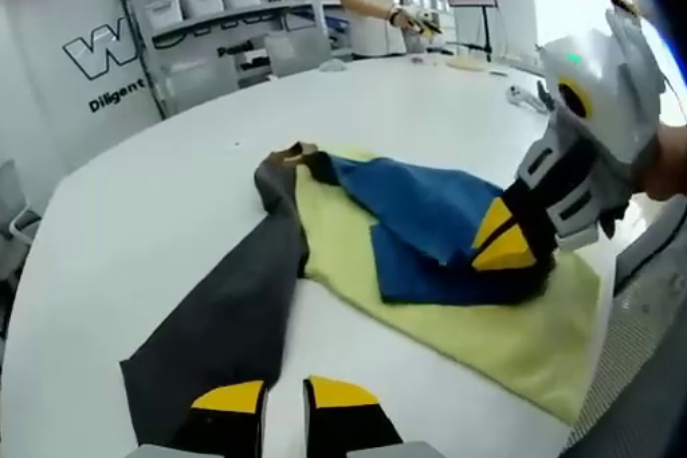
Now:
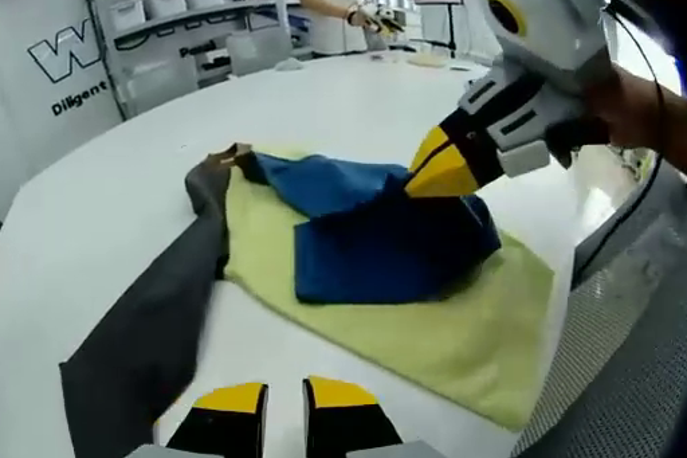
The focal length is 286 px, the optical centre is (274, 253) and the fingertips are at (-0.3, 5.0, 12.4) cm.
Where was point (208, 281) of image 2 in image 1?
[291, 279]
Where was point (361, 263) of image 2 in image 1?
[438, 266]
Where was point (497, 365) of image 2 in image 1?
[554, 365]
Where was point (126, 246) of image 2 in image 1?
[191, 241]
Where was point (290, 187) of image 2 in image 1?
[360, 188]
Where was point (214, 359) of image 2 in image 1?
[300, 357]
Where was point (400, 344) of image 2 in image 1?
[474, 344]
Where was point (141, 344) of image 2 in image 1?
[219, 342]
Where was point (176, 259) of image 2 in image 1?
[253, 256]
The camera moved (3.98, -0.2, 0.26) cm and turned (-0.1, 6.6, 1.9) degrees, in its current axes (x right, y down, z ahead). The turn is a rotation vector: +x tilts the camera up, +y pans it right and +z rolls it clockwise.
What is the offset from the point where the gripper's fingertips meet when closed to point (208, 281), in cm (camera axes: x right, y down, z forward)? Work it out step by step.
Match in image 1: (291, 279)
Lens distortion: small
Corrected for the turn = (291, 279) rotated by (0.1, -6.6, -1.9) degrees = (259, 278)
Parallax in x = 259 - 208 = 51 px
Pixels from centre = 259 - 274 = -15 px
Depth = (focal length * move right - pixels from centre * move ahead) / parallax = (286 * 3.98 - (-15) * 0.26) / 51 = (1138.28 - (-3.9)) / 51 = 1142.18 / 51 = 22.4 cm
Right of the camera = (x - centre x) * depth / focal length = (208 - 274) * 22.4 / 286 = -5.2 cm
Down from the camera = (y - centre y) * depth / focal length = (281 - 253) * 22.4 / 286 = 2.2 cm
Offset = (right, down, depth) - fingertips = (-5.2, 2.2, 22.4) - (-0.3, 5.0, 12.4) = (-4.9, -2.8, 10.0) cm
Between the fingers? no
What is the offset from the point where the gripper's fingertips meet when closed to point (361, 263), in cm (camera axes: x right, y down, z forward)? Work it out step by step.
Match in image 1: (438, 266)
Lens distortion: too large to triangulate
Estimated depth ~ 20.8 cm
Right of the camera ~ 6.6 cm
Down from the camera ~ 0.8 cm
Offset = (right, down, depth) - fingertips = (6.6, 0.8, 20.8) - (-0.3, 5.0, 12.4) = (6.9, -4.2, 8.4) cm
Between the fingers? no
